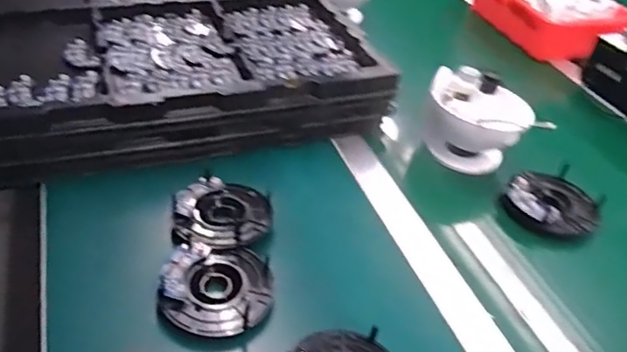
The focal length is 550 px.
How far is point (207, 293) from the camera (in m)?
0.483
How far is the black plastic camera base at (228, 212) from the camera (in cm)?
56.9
